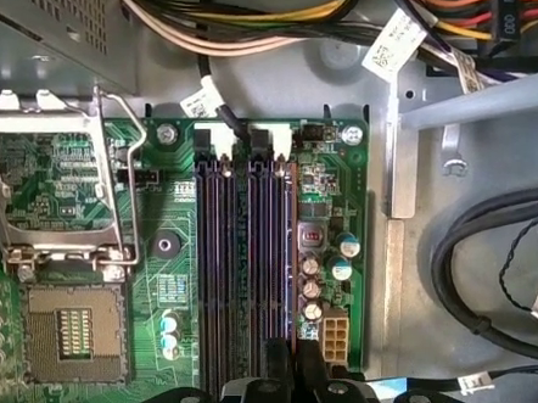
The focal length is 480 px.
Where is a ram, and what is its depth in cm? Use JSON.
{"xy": [291, 257], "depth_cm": 18.6}
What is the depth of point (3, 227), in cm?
18.0
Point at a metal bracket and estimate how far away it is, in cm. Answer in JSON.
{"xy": [502, 99], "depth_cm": 11.5}
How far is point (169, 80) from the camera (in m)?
0.192
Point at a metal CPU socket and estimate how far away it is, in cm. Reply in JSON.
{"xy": [68, 331], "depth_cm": 19.6}
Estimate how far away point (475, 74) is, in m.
0.158
